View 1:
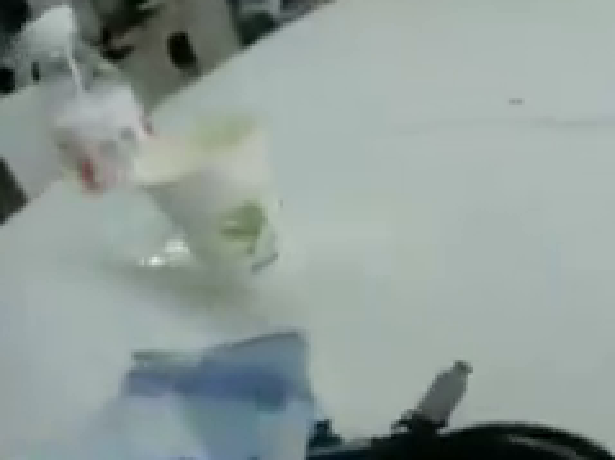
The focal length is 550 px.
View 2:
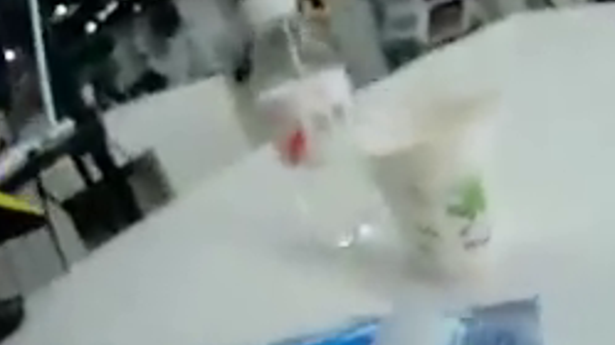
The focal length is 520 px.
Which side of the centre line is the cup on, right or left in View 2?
right

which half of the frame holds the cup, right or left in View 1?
left

